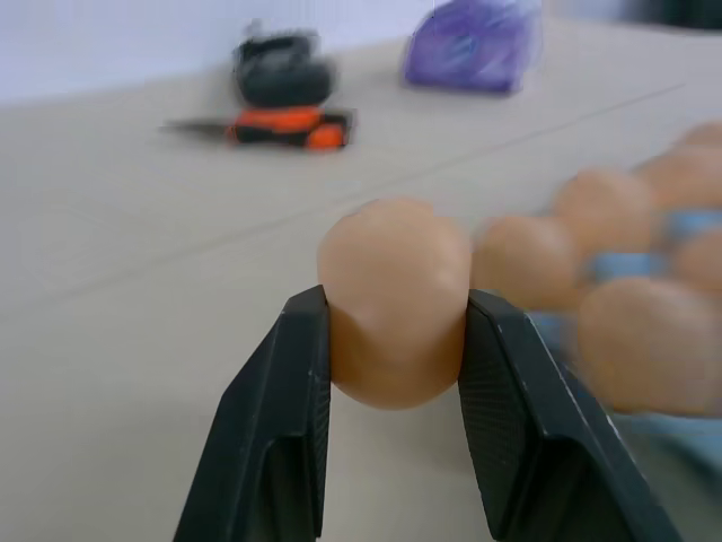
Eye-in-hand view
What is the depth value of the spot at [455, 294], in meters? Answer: Approximately 0.087 meters.
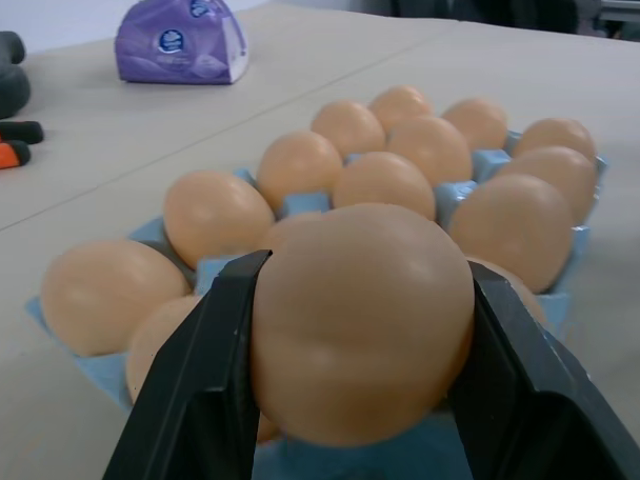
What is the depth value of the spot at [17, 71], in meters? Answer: Approximately 0.380 meters.
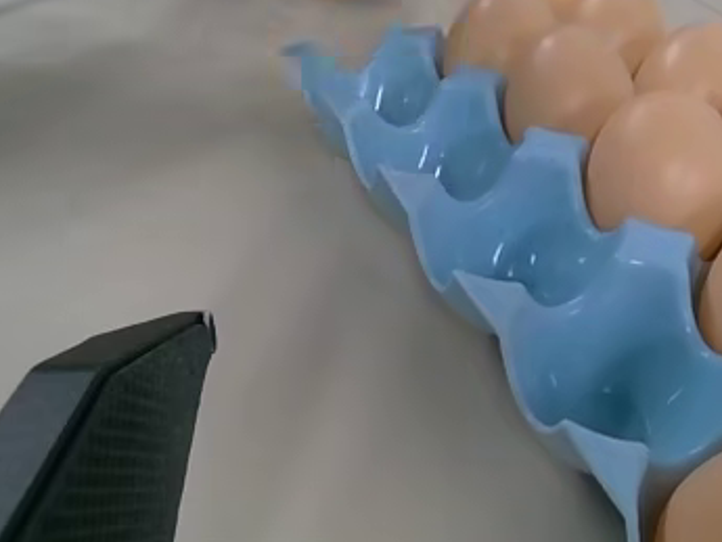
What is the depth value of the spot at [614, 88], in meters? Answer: Approximately 0.244 meters.
